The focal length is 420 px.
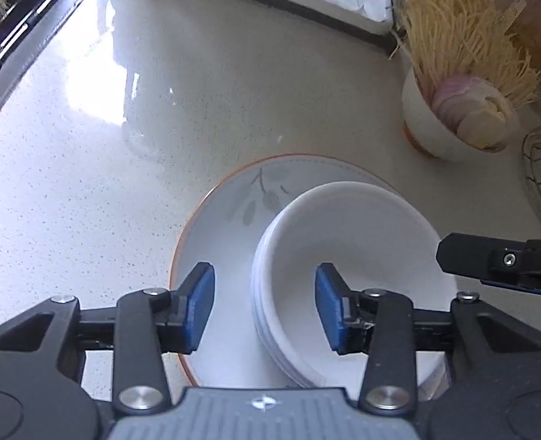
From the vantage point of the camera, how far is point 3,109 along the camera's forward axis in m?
0.27

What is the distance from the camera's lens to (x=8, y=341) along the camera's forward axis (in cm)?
7.7

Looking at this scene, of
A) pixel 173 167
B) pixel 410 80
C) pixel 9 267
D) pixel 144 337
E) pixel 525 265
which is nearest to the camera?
pixel 144 337

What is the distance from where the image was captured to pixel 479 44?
31.4 centimetres

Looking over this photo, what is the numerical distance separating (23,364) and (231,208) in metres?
0.19

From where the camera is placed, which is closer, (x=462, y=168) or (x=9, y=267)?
(x=9, y=267)

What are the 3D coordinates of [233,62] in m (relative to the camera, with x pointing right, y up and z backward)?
(-0.033, 0.137, -0.350)

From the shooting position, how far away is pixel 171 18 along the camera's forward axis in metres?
0.35

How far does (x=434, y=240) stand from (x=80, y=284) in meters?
0.21

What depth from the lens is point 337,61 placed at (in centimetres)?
39.4

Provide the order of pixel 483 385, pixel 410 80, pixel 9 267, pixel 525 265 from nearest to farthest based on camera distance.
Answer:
pixel 483 385
pixel 525 265
pixel 9 267
pixel 410 80

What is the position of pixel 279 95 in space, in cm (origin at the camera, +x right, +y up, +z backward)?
(0.8, 10.7, -35.2)

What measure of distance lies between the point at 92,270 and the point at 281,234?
0.417 ft

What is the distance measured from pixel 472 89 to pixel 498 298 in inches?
7.53

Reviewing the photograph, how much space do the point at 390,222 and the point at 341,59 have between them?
0.734 feet

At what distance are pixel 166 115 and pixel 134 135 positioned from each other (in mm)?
31

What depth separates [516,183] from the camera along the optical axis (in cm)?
41.8

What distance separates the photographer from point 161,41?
13.17 inches

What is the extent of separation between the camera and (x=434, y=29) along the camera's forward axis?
30.9cm

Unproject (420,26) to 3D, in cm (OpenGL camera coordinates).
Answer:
(12.8, 16.1, -31.3)

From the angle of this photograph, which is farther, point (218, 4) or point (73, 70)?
point (218, 4)

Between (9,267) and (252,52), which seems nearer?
(9,267)

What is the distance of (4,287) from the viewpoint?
0.23 meters
